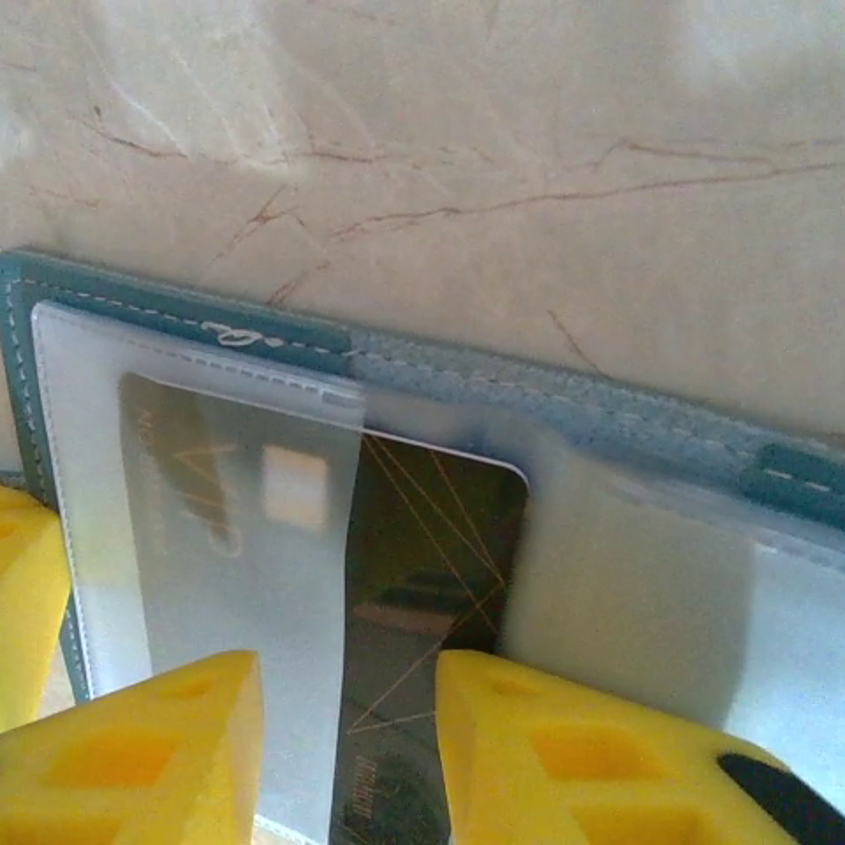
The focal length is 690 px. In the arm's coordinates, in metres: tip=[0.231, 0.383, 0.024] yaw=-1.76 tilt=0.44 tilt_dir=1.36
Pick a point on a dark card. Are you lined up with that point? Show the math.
Dark card: pixel (432, 529)
Where the gripper would land: (369, 653)
Offset right in the image ≈ 0.009 m
Offset up in the image ≈ 0.024 m
Image right, in the arm's axes = (cos(yaw), sin(yaw)) = (cos(-1.76), sin(-1.76)) = (-0.188, -0.982)
Image up, in the arm's axes = (-sin(yaw), cos(yaw)) = (0.982, -0.188)
Move = offset right · image right + offset up · image up = 0.009 · (-0.188, -0.982) + 0.024 · (0.982, -0.188) = (0.022, -0.013) m
New position = tip + move = (0.231, 0.383) + (0.022, -0.013) = (0.253, 0.370) m
Distance to move = √(0.022² + (-0.013)²) = 0.026 m
Lined up (within 0.02 m)? 0.026 ≥ 0.02, so no
